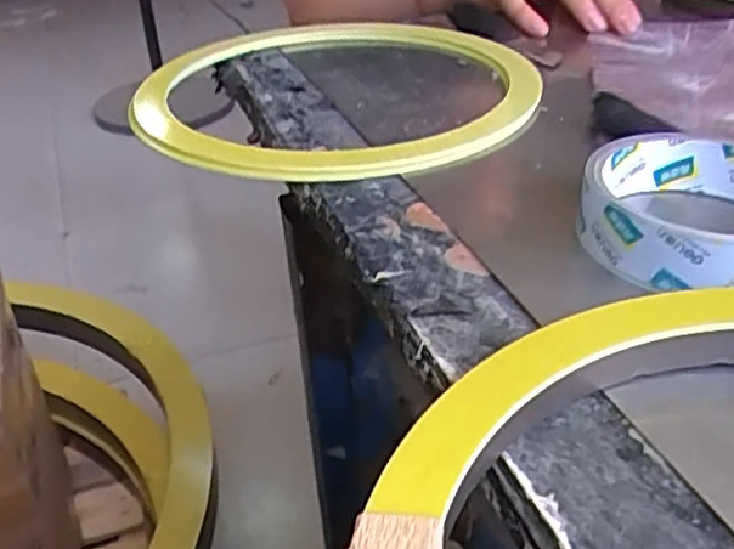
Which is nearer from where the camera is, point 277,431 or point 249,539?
point 249,539

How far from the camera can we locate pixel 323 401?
0.577m

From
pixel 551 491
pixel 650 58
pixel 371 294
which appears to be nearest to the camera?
pixel 551 491

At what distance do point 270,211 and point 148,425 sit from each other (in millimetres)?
649

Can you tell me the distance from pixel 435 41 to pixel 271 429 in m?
0.945

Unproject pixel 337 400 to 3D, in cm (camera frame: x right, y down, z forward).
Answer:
(-2.2, 9.4, 57.4)

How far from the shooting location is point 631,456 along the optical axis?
0.682ft

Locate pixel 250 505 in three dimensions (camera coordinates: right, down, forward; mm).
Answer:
(-163, 326, 1080)

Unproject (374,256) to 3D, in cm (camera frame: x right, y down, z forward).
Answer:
(0.3, -0.7, 29.2)

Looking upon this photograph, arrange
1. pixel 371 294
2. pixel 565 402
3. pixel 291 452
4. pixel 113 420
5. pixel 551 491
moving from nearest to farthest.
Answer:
pixel 551 491, pixel 565 402, pixel 371 294, pixel 113 420, pixel 291 452

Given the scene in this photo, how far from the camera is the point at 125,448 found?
96.0 cm

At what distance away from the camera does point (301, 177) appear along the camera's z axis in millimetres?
346

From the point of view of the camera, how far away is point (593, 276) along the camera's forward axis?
11.57 inches

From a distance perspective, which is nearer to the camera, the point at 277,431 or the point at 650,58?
the point at 650,58

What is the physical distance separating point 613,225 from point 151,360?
856 millimetres

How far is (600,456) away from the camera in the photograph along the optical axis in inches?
8.15

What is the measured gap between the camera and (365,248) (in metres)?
0.299

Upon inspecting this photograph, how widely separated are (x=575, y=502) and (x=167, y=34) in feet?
6.974

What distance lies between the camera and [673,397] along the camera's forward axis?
0.238 metres

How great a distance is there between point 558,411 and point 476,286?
67 mm

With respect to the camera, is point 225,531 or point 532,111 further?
point 225,531

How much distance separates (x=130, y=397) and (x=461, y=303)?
2.847 feet

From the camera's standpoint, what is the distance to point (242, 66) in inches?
18.53
